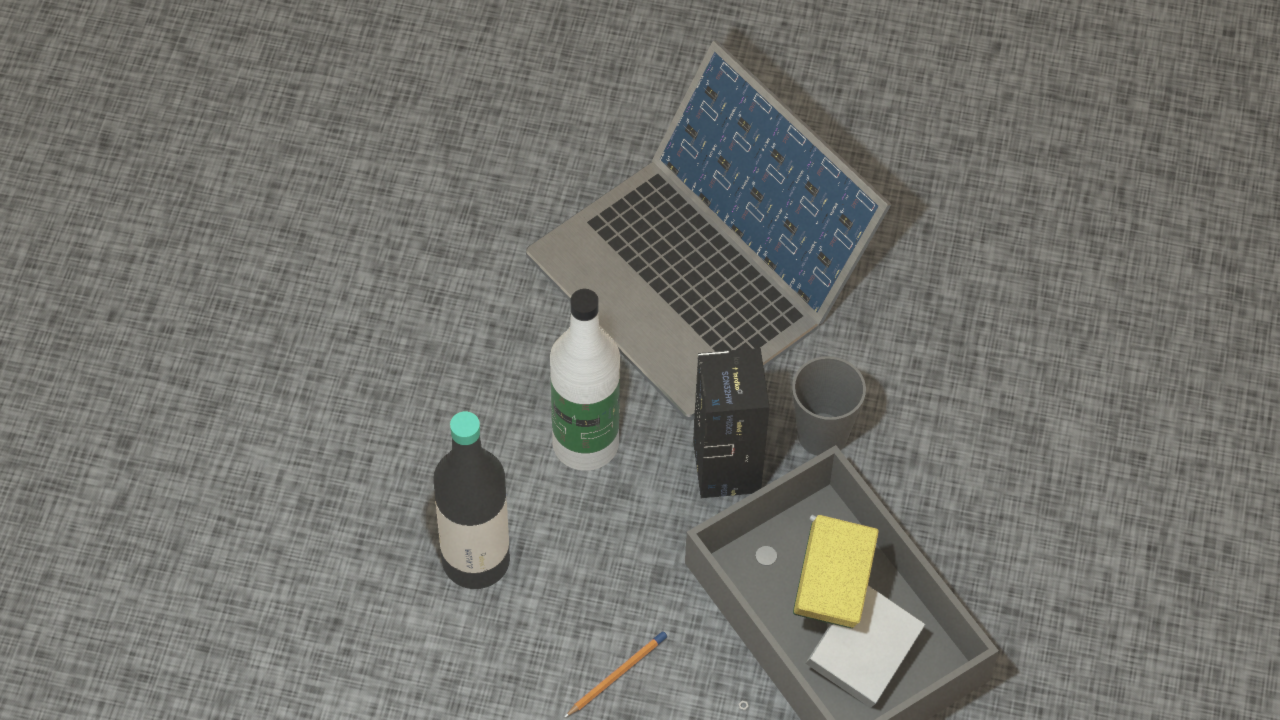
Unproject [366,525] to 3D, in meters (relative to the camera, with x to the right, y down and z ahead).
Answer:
(-0.307, 0.186, 3.167)

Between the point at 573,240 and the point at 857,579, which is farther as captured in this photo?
the point at 573,240

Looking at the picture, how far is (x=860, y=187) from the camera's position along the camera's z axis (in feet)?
10.532

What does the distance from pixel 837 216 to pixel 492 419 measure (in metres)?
0.459

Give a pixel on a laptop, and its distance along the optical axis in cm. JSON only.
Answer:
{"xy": [718, 234], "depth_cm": 336.0}

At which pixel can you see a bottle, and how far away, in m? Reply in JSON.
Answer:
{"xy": [471, 508], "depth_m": 2.967}

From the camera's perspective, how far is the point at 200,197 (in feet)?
11.133

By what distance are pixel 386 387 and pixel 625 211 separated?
1.196 ft

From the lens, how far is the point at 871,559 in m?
3.036

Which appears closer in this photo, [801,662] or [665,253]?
[801,662]

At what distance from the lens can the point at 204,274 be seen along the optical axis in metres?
3.337

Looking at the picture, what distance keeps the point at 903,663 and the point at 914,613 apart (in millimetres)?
62

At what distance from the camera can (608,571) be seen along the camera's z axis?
3141mm

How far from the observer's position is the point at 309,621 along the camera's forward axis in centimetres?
310.4

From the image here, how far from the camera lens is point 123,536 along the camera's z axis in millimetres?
3156

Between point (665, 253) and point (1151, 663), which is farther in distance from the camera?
point (665, 253)

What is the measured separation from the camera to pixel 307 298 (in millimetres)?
3321

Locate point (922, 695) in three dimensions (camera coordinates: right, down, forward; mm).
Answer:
(299, 355, 2986)

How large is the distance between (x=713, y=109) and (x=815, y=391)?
0.370m
